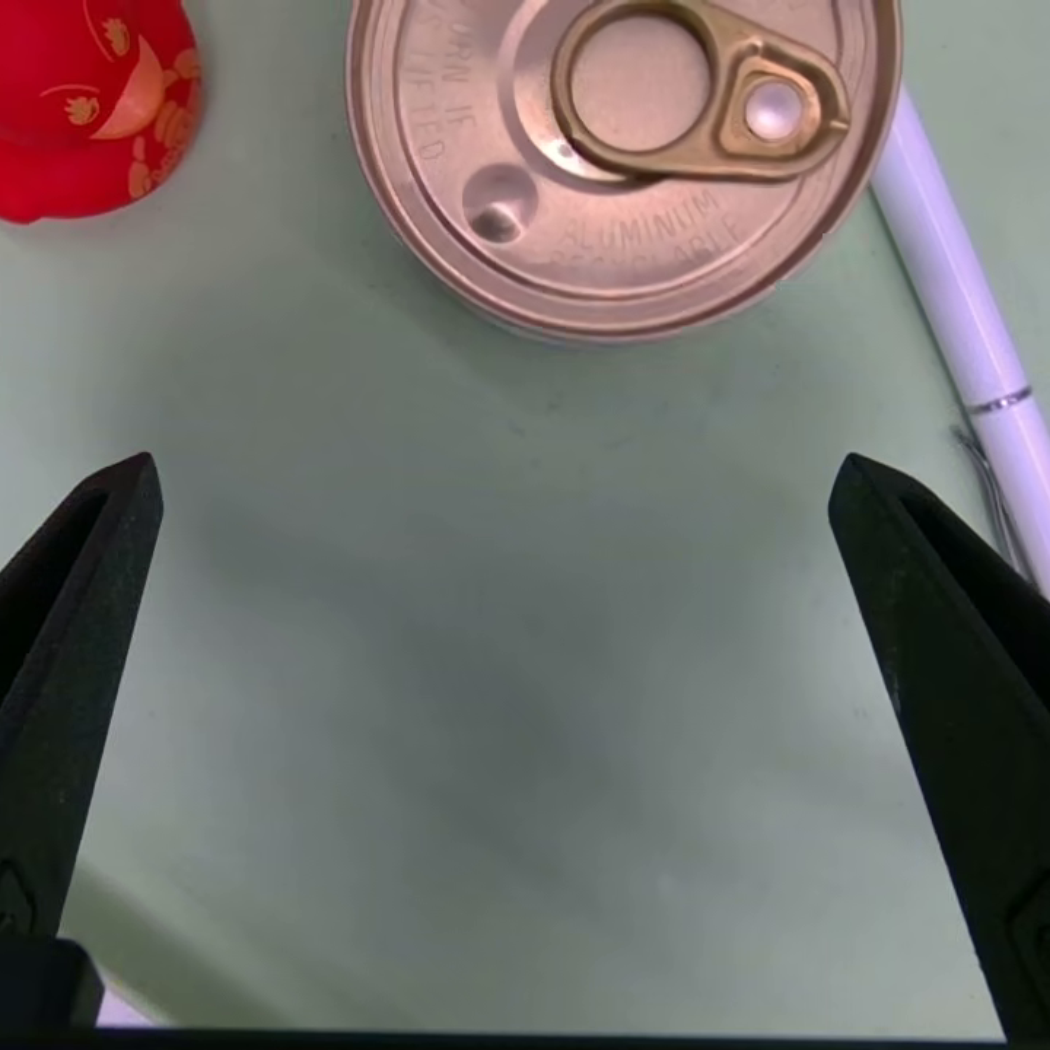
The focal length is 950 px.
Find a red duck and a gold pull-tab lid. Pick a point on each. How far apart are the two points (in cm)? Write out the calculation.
Red duck: pixel (32, 94), depth ≈ 12.6 cm
Gold pull-tab lid: pixel (623, 159), depth ≈ 11.7 cm
Gap across the image ≈ 7.8 cm
Depth gap = 12.6 - 11.7 = 0.9 cm
Distance = √(gap across the image² + depth gap²) = √(7.8² + 0.9²) = 7.9 cm
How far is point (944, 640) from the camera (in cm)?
9.4
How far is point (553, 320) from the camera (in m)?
0.122
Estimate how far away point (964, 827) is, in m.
0.090
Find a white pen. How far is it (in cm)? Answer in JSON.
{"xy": [995, 395], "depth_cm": 14.3}
